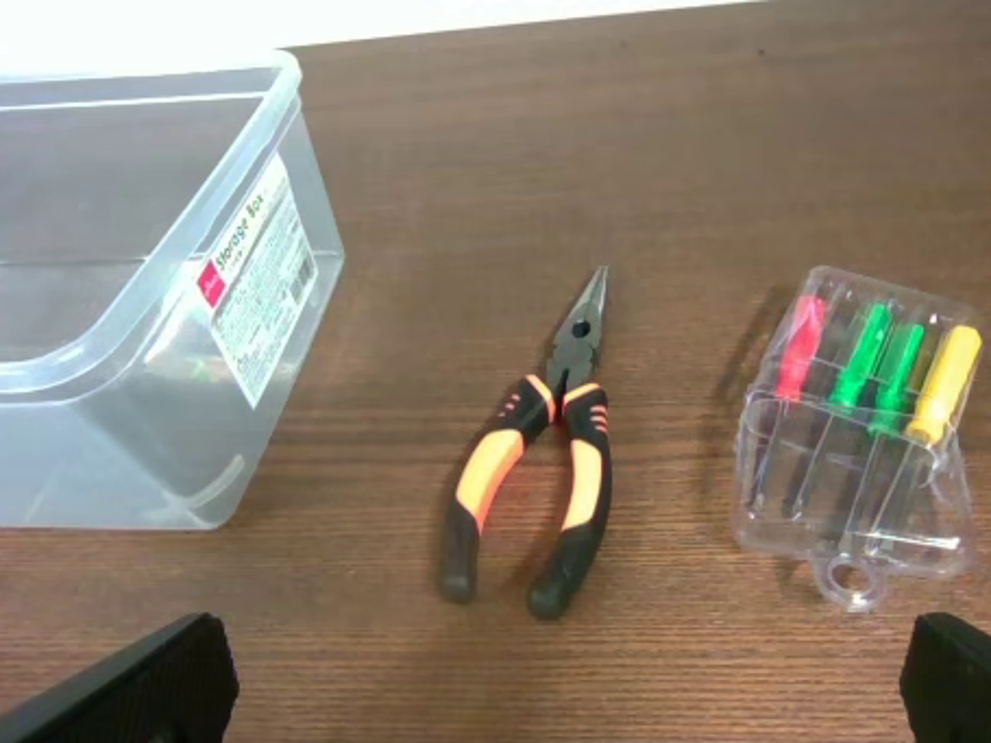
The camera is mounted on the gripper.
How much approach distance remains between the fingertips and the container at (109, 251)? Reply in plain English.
The forward distance from the fingertips along the tool axis to the container at (109, 251) is 30.6 centimeters.
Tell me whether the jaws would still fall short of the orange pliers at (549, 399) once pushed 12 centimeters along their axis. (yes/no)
yes
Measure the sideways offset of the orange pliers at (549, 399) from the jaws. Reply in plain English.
Lining my fingers up with the orange pliers at (549, 399) takes a sideways move of 0.5 centimeters left.
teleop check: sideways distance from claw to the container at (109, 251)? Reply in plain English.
The left-right offset of the container at (109, 251) with respect to the end effector is 24.8 centimeters left.
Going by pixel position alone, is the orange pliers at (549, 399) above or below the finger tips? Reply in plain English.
In the camera image, the orange pliers at (549, 399) is above the finger tips.
